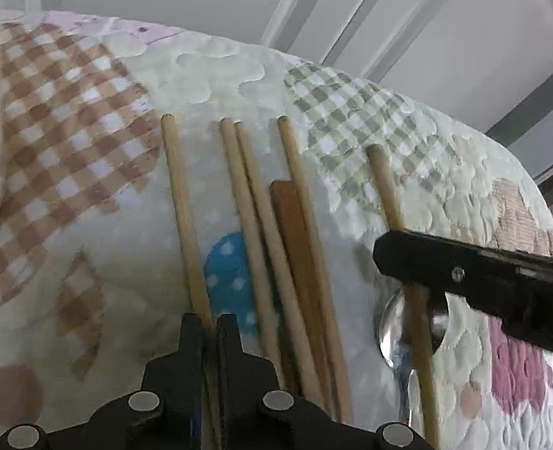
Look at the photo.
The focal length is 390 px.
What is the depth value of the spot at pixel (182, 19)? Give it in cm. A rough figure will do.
I'd say 39cm.
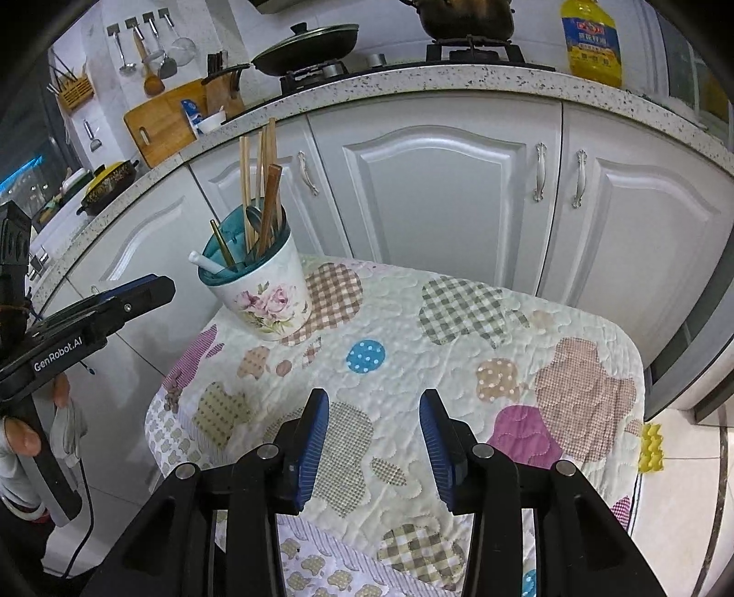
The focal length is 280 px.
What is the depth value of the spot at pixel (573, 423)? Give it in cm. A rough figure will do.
I'd say 20cm.
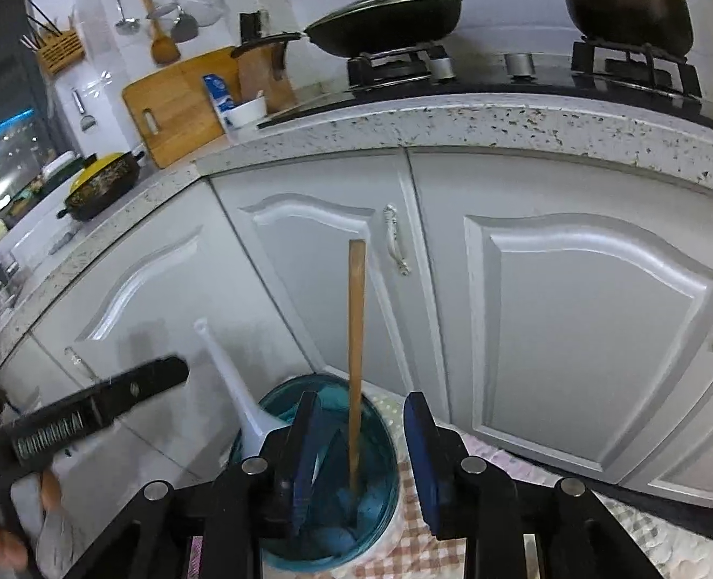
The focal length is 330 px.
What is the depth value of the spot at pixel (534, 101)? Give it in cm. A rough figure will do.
I'd say 22cm.
